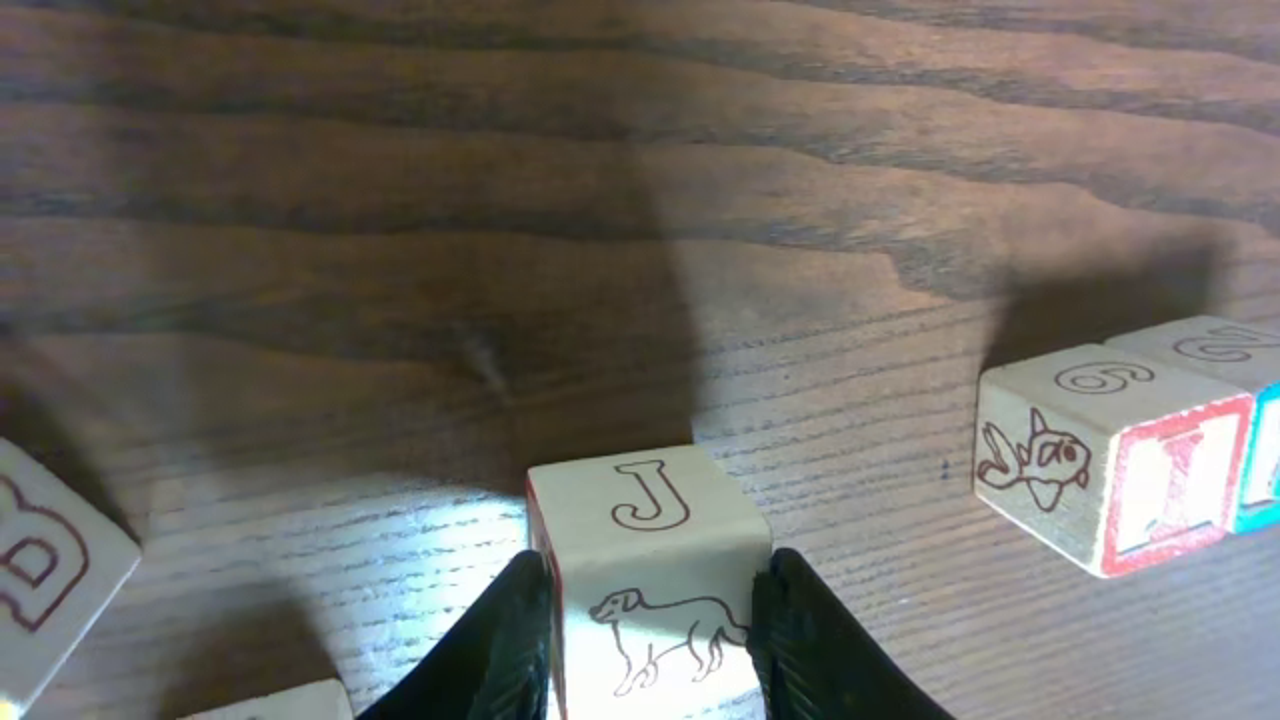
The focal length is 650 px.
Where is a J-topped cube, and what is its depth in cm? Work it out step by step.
Position in the image: (645, 525)
Edge pixels: (553, 583), (751, 583)
Size in the image = 751 - 553 = 198 px
Actual size ≈ 2.6 cm
Depth = focal length * actual size / size in the image = 650 * 2.6 / 198 = 8.5 cm
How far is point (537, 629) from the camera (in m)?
0.087
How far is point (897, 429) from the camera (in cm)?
12.7
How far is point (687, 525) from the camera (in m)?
0.087
